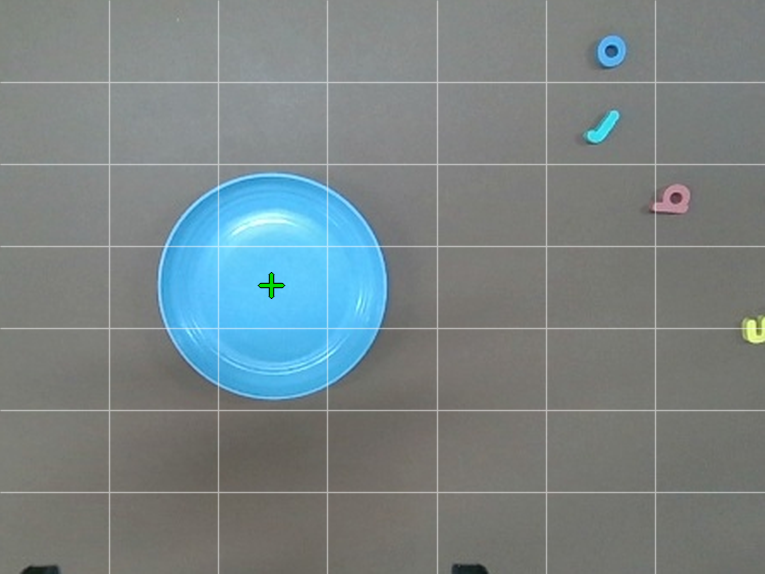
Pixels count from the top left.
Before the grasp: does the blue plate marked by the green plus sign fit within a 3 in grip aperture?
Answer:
No.
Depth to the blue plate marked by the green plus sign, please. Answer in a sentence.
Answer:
In this image, the depth of the blue plate marked by the green plus sign is roughly 23.1 in.
